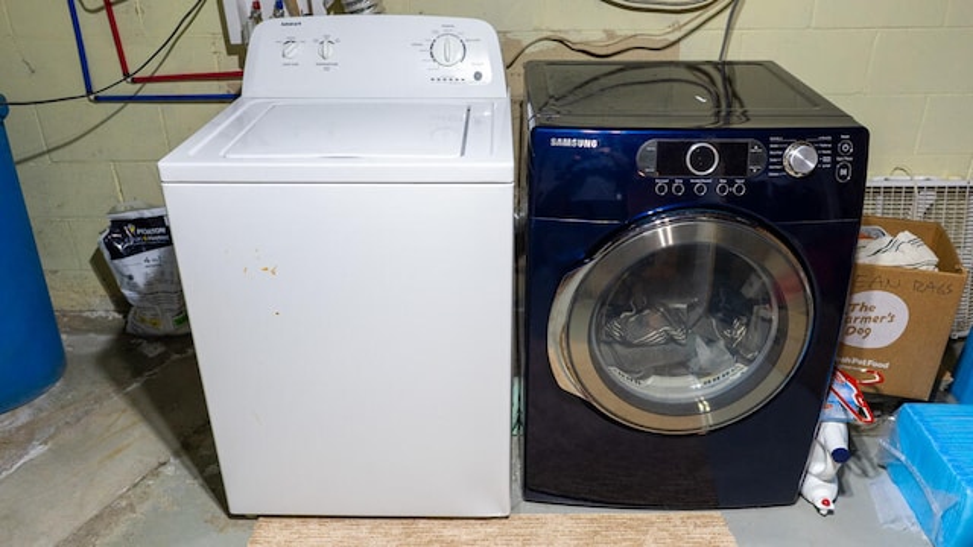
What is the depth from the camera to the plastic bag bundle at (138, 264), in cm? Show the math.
Opposite edges: (128, 208), (154, 336)
Physical span across the view ~ 38.9 cm
Span in the image = sqrt((154 - 128)**2 + (336 - 208)**2) = 131 px
Focal length ~ 740 px
Distance from the camera = focal length * physical span / span in the image = 740 * 38.9 / 131 = 219.7 cm
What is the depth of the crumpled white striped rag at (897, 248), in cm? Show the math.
Opposite edges: (857, 252), (938, 260)
Physical span across the view ~ 20.3 cm
Span in the image = sqrt((938 - 857)**2 + (260 - 252)**2) = 81 px
Distance from the camera = focal length * physical span / span in the image = 740 * 20.3 / 81 = 185.5 cm
